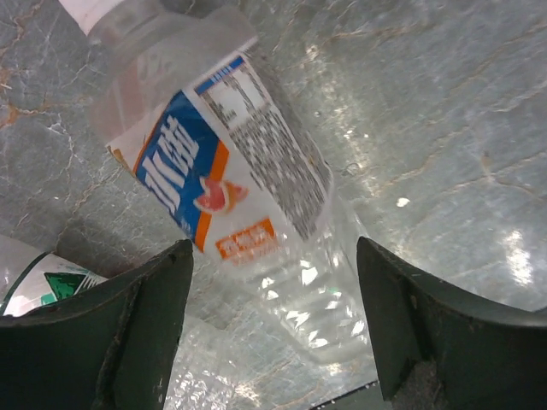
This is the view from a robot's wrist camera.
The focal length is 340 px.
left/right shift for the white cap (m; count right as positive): -0.06
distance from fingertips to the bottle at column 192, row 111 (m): 0.07
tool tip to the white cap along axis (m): 0.04
